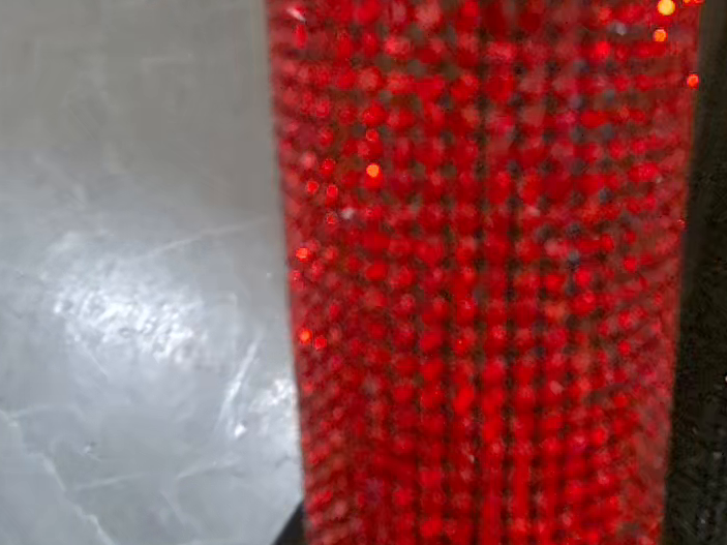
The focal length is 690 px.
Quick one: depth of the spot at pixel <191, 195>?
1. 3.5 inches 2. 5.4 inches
2
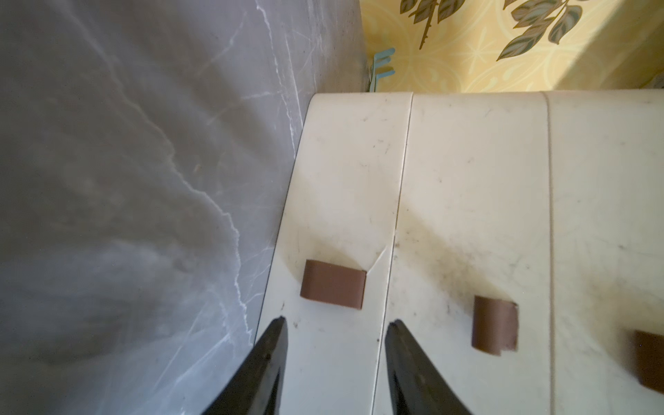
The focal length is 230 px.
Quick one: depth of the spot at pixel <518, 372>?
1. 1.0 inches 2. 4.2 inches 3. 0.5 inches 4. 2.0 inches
2
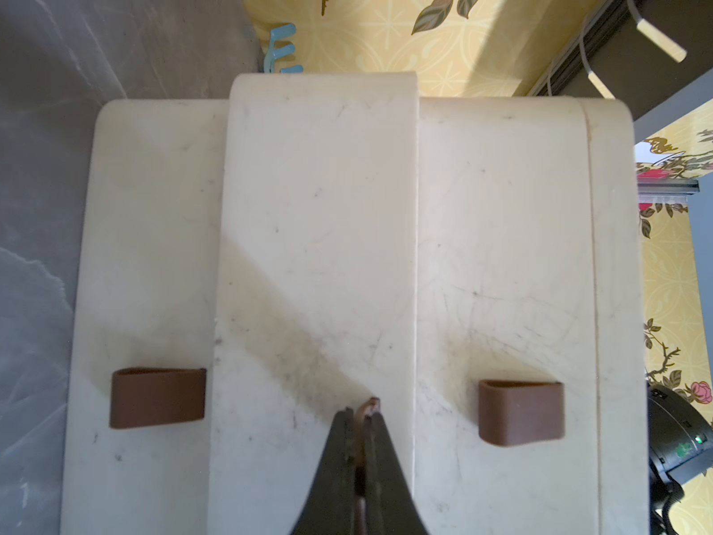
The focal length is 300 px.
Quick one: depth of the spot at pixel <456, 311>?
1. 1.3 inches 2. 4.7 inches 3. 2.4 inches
2
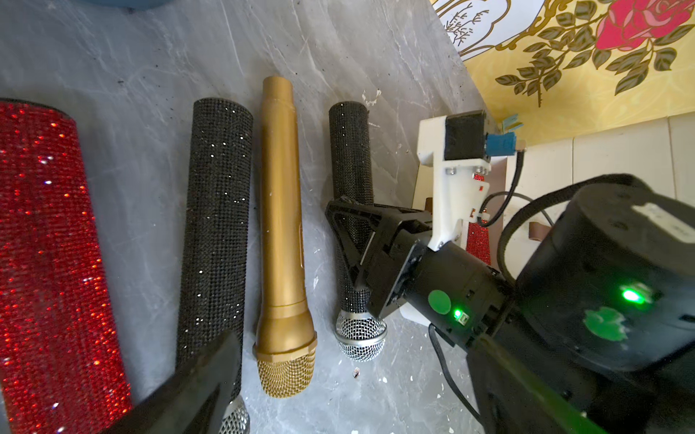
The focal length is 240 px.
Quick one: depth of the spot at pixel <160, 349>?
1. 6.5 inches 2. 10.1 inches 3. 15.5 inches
1
